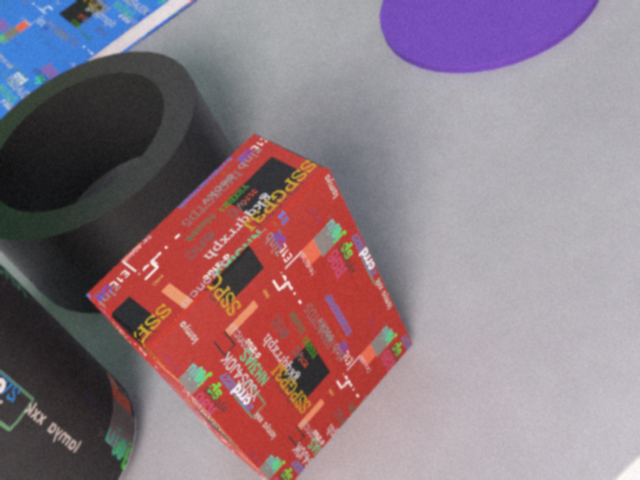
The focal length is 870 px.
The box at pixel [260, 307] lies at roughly 22.8 centimetres from the camera.
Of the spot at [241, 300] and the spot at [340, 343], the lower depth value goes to the spot at [241, 300].
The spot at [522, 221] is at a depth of 30.5 centimetres.
